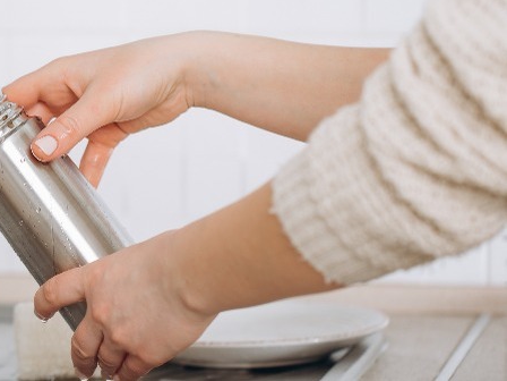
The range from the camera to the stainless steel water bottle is 1.31 meters.
